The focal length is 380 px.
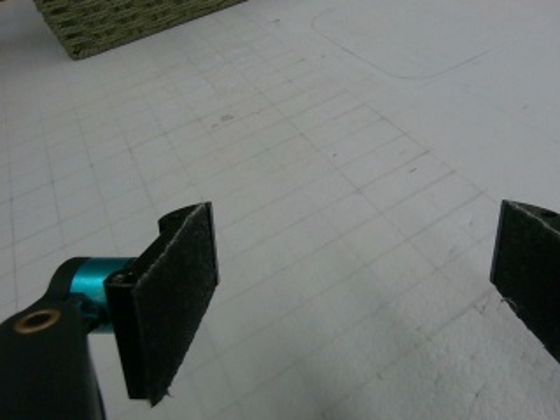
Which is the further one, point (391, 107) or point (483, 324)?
point (391, 107)

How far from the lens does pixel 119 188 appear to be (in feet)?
0.75

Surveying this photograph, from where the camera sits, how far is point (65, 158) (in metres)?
0.26

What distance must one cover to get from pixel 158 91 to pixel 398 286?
0.23 m

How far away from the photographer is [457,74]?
0.25 m

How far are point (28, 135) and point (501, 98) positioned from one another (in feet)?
1.05

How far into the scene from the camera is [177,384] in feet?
0.48

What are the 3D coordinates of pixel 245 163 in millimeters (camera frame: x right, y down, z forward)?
(-19, -27, 223)

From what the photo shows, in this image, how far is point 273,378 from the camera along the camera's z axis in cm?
14.1

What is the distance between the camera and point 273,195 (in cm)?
20.2

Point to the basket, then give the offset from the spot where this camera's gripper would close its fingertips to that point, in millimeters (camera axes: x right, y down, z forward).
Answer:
[119, 21], offset (-159, -172, 236)

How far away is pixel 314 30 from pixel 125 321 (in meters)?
0.31

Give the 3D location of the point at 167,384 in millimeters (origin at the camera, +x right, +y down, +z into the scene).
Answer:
(-22, 34, 76)

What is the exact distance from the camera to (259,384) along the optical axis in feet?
0.46

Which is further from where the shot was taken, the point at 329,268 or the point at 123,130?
the point at 123,130

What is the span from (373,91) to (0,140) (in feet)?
0.86

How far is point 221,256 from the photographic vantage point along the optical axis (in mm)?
182

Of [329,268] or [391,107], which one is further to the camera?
[391,107]
